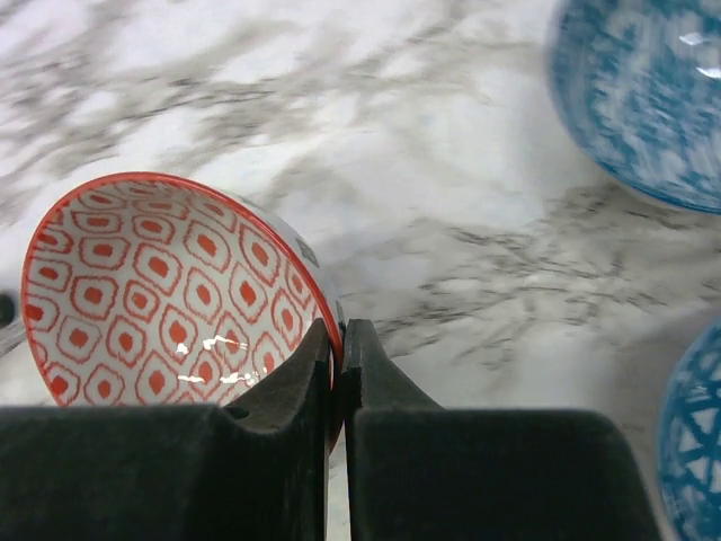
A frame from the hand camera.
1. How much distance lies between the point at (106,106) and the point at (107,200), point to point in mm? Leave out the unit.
194
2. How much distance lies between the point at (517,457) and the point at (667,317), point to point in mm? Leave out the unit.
191
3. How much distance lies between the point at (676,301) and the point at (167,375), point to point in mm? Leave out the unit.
211
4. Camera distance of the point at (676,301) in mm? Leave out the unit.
184
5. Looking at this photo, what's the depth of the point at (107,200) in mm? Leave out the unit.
141
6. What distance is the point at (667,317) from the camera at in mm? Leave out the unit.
184
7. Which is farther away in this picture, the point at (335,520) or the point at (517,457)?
point at (335,520)
